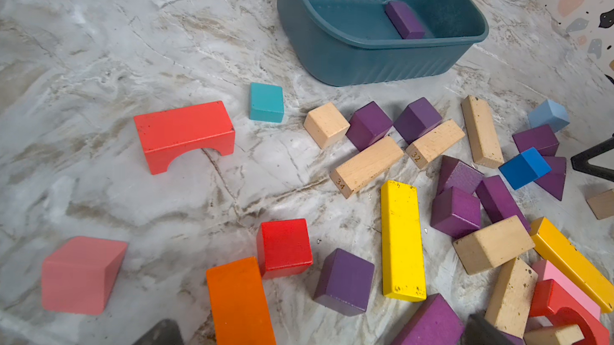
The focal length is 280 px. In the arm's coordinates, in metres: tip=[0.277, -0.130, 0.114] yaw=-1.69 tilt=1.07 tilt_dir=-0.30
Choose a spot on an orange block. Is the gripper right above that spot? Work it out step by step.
Orange block: at (242, 321)
Going straight down, the gripper lands at: (274, 343)
Offset right in the picture ≈ -0.022 m
Offset up in the picture ≈ 0.007 m
Picture right, in the arm's axes = (cos(yaw), sin(yaw)) = (cos(-1.69), sin(-1.69)) = (-0.119, -0.993)
Picture up, in the arm's axes = (-sin(yaw), cos(yaw)) = (0.993, -0.119)
Move = offset right * picture right + offset up * picture up = -0.022 * (-0.119, -0.993) + 0.007 * (0.993, -0.119) = (0.010, 0.021) m
New position = tip + move = (0.277, -0.130) + (0.010, 0.021) = (0.287, -0.109) m
Distance to move = sqrt(0.010^2 + 0.021^2) = 0.023 m
Lined up (within 0.02 m)? 0.023 >= 0.02, so no
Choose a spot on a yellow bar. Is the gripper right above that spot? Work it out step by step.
Yellow bar: at (404, 267)
Going straight down, the gripper lands at: (274, 343)
Offset right in the picture ≈ 0.091 m
Offset up in the picture ≈ 0.045 m
Picture right, in the arm's axes = (cos(yaw), sin(yaw)) = (cos(-1.69), sin(-1.69)) = (-0.119, -0.993)
Picture up, in the arm's axes = (-sin(yaw), cos(yaw)) = (0.993, -0.119)
Move = offset right * picture right + offset up * picture up = 0.091 * (-0.119, -0.993) + 0.045 * (0.993, -0.119) = (0.034, -0.096) m
New position = tip + move = (0.277, -0.130) + (0.034, -0.096) = (0.311, -0.226) m
Distance to move = sqrt(0.034^2 + (-0.096)^2) = 0.102 m
Lined up (within 0.02 m)? 0.102 >= 0.02, so no
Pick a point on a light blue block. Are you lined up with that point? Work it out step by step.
Light blue block: at (264, 94)
Going straight down, the gripper lands at: (274, 343)
Offset right in the picture ≈ -0.028 m
Offset up in the picture ≈ 0.171 m
Picture right, in the arm's axes = (cos(yaw), sin(yaw)) = (cos(-1.69), sin(-1.69)) = (-0.119, -0.993)
Picture up, in the arm's axes = (-sin(yaw), cos(yaw)) = (0.993, -0.119)
Move = offset right * picture right + offset up * picture up = -0.028 * (-0.119, -0.993) + 0.171 * (0.993, -0.119) = (0.173, 0.007) m
New position = tip + move = (0.277, -0.130) + (0.173, 0.007) = (0.450, -0.123) m
Distance to move = sqrt(0.173^2 + 0.007^2) = 0.173 m
Lined up (within 0.02 m)? 0.173 >= 0.02, so no
